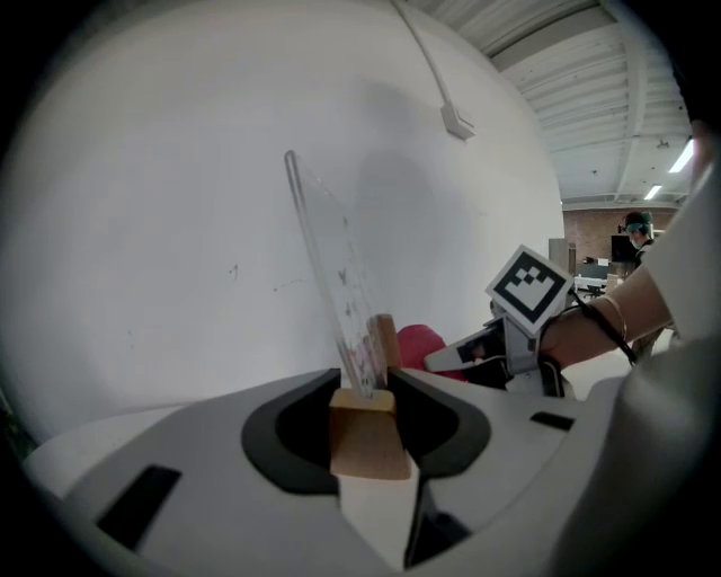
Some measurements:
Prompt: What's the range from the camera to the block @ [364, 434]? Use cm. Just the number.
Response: 8.5

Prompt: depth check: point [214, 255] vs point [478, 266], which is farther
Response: point [478, 266]

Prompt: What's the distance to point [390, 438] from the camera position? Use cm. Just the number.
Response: 8.5

